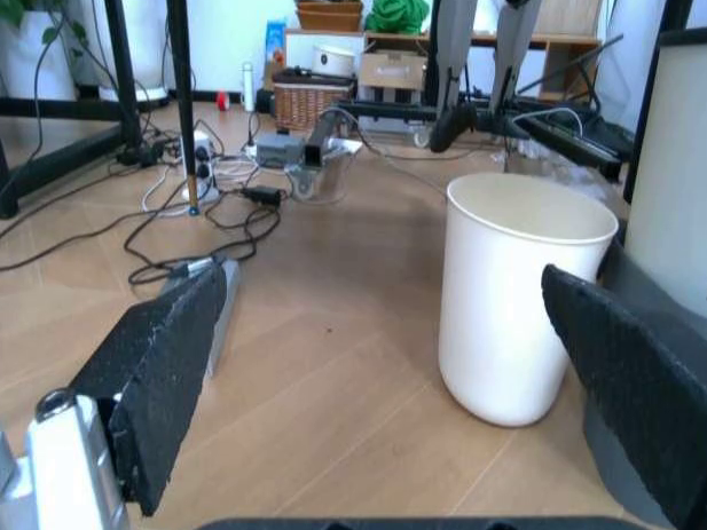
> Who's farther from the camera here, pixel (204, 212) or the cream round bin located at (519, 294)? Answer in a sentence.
Pixel (204, 212) is the more distant one.
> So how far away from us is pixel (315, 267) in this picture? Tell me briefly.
Estimated at 0.911 m.
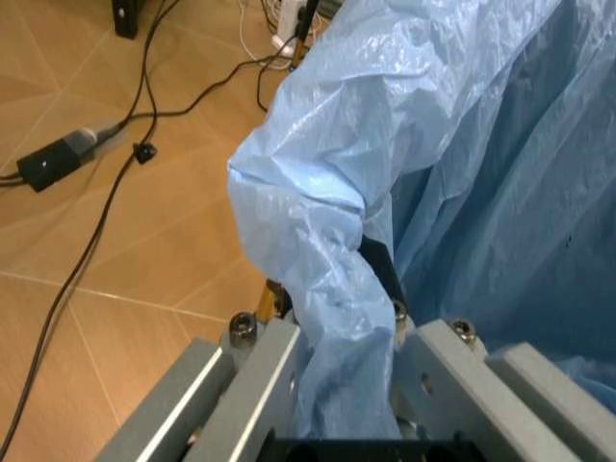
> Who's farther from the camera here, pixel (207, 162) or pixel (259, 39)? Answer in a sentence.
Pixel (259, 39) is the more distant one.
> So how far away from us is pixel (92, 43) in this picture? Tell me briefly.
Estimated at 0.881 m.
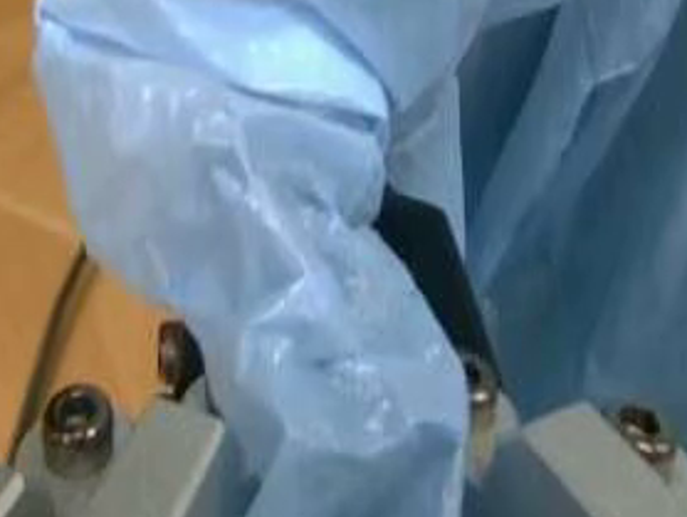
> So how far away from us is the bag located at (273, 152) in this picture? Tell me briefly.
Estimated at 0.090 m.
